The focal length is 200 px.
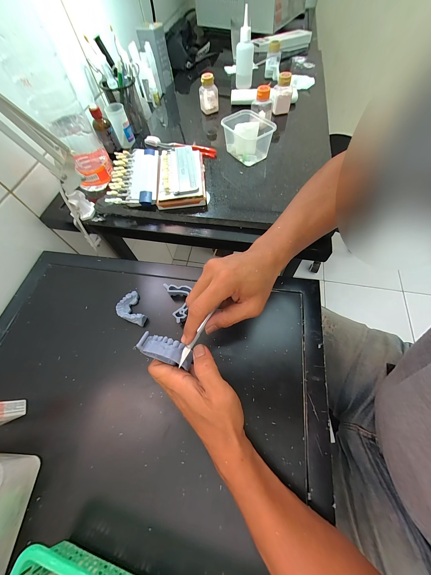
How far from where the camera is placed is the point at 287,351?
1.105 feet

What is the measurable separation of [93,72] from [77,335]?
661 mm

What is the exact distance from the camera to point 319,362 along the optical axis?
32.3 centimetres

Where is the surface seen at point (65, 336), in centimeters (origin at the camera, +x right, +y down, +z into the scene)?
(-27.4, 8.9, 36.9)

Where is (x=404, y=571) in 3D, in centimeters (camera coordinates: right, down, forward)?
(26.6, 39.9, 28.5)

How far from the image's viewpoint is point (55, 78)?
335 millimetres

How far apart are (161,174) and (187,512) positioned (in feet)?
1.896

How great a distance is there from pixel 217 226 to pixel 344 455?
511mm

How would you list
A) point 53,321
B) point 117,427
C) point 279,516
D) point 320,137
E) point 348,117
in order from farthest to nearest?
1. point 348,117
2. point 320,137
3. point 53,321
4. point 117,427
5. point 279,516

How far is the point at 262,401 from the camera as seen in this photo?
12.02 inches

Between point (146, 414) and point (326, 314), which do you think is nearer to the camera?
point (146, 414)

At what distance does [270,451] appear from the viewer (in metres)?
0.279

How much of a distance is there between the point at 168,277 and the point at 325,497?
398mm

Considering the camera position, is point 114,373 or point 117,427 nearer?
point 117,427

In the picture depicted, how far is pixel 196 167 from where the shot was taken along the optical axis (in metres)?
0.417

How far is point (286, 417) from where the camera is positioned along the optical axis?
0.296 metres

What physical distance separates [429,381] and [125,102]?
0.823 m

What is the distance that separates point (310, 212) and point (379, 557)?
0.511 metres

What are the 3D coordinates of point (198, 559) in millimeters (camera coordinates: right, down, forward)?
(-21, 345, 258)

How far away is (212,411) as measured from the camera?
217 mm

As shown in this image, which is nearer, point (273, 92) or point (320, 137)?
point (320, 137)

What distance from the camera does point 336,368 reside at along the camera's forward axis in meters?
0.445

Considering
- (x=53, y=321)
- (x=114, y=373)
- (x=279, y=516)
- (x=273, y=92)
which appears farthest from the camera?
(x=273, y=92)
